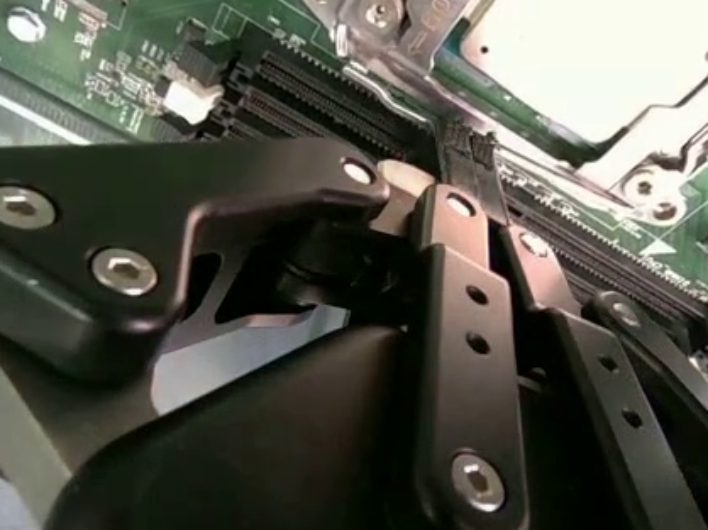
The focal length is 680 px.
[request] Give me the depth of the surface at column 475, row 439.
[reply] 2.8 in
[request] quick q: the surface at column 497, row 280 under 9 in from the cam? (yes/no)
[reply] yes
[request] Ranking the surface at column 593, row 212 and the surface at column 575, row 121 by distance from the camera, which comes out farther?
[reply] the surface at column 593, row 212
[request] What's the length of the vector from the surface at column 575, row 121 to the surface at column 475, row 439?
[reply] 3.6 in
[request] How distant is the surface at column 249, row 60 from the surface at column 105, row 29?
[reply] 1.6 in
